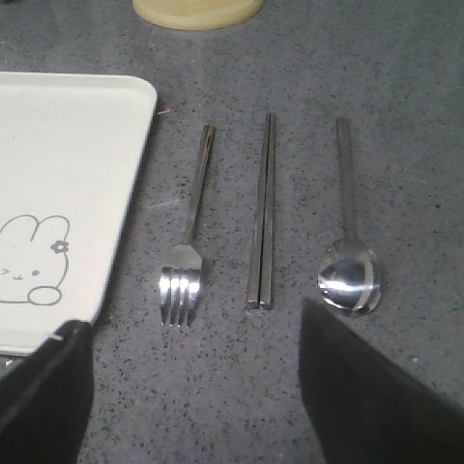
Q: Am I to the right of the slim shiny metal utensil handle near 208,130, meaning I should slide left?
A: no
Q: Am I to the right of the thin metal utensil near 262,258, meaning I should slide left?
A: no
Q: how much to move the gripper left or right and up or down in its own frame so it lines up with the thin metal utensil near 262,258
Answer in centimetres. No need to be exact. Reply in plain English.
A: To center the thin metal utensil near 262,258 on the tool axis, the gripper moves 4 centimeters right and 6 centimeters down.
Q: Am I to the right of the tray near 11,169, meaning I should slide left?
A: yes
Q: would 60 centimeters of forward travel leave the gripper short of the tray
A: no
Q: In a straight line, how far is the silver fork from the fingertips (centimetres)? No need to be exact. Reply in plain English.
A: The separation between the fingertips and the silver fork measures 18 centimeters.
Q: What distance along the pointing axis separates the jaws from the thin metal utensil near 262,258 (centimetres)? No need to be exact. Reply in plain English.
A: Along the gripper's pointing direction, the thin metal utensil near 262,258 lies ahead of the fingertips by 18 centimeters.
